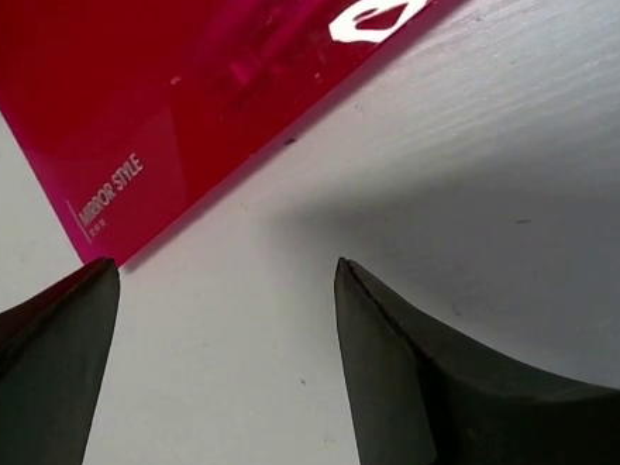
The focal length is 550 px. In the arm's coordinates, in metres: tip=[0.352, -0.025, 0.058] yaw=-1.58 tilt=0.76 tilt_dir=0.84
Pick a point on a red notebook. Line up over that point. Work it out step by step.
Red notebook: pixel (151, 16)
Where the gripper would land: (316, 212)
Error right in the picture ~ -0.064 m
Error up in the picture ~ 0.059 m
Picture right, in the arm's axes = (cos(yaw), sin(yaw)) = (cos(-1.58), sin(-1.58)) = (-0.009, -1.000)
Picture up, in the arm's axes = (-sin(yaw), cos(yaw)) = (1.000, -0.009)
Move = error right * picture right + error up * picture up = -0.064 * (-0.009, -1.000) + 0.059 * (1.000, -0.009) = (0.060, 0.063) m
Goal = tip + move = (0.352, -0.025) + (0.060, 0.063) = (0.412, 0.038) m
Distance to move = sqrt(0.060**2 + 0.063**2) = 0.087 m
Lined up before moving (within 0.02 m)? 0.087 >= 0.02, so no
